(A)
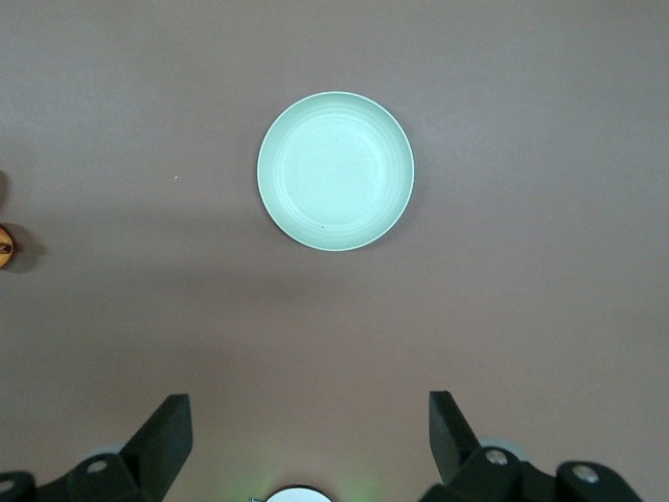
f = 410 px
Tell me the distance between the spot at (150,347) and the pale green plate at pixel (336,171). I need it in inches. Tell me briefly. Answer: The distance is about 16.3 inches.
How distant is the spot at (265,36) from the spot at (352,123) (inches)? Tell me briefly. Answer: Somewhere around 6.8 inches.
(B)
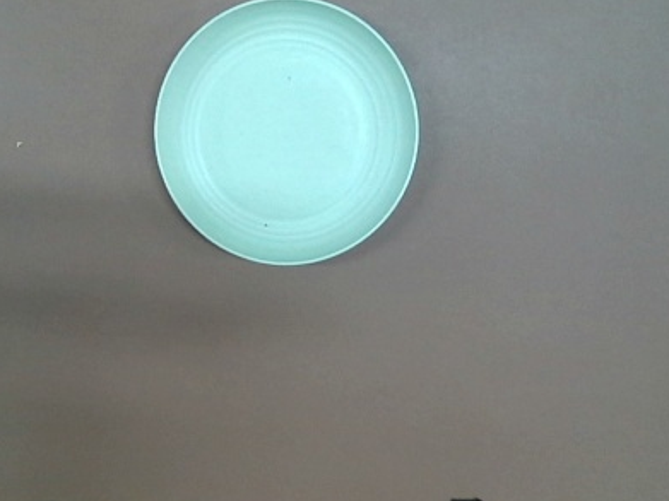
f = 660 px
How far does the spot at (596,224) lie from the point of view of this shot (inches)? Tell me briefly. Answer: The spot at (596,224) sits about 24.0 inches away.
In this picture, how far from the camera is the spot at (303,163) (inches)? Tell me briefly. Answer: 23.1 inches from the camera.
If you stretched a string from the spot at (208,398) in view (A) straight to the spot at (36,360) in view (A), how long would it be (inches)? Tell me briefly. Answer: I'd say 11.6 inches.
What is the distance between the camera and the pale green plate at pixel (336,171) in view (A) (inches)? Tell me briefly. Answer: Roughly 23.5 inches.
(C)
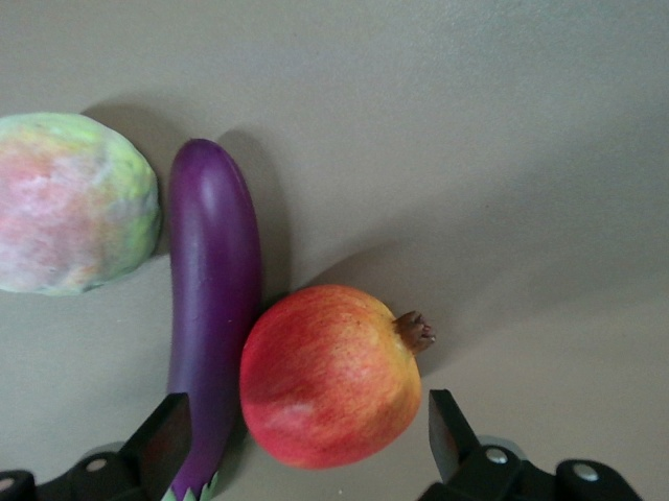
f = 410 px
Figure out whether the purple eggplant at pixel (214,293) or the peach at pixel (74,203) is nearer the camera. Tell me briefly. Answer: The peach, it seems.
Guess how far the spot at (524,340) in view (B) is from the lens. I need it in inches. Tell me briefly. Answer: I'd say 24.7 inches.
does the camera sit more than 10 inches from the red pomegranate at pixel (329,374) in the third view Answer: no
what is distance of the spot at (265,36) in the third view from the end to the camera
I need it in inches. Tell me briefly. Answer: That's 22.3 inches.
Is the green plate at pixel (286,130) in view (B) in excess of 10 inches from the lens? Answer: yes
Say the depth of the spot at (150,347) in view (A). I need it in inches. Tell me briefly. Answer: 26.0 inches from the camera.
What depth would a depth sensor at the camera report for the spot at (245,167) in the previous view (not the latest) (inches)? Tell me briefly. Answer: 23.0 inches or so.
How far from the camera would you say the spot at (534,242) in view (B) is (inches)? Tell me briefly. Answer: 24.0 inches, roughly.
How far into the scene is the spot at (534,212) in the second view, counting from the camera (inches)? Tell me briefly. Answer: 23.8 inches from the camera.
